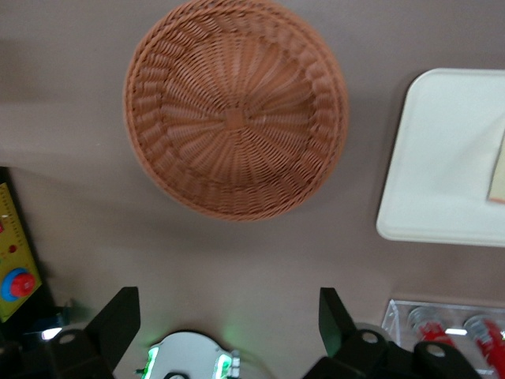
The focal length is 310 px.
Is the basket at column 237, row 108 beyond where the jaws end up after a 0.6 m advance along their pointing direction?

no

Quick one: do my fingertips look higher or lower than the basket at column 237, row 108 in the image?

The fingertips are lower in the image.

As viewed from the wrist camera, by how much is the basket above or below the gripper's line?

Around 0.126 m up, I think.

